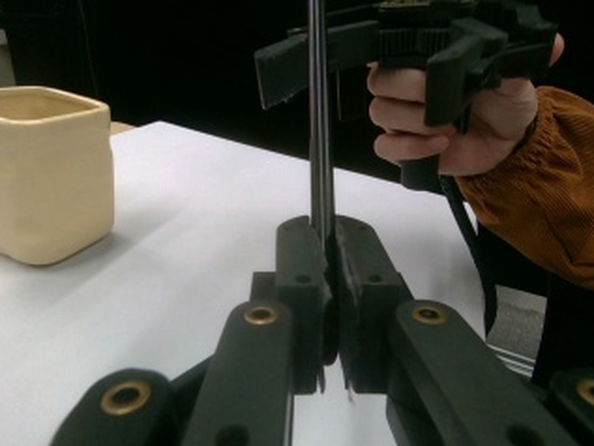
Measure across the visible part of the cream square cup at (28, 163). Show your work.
Physical size ≈ 13.8 cm
Opposite edges: (21, 87), (38, 265)
Apparent size = √((38 − 21)² + (265 − 87)²) = 179 px
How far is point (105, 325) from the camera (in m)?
0.258
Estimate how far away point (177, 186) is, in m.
0.453
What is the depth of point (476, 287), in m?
0.363
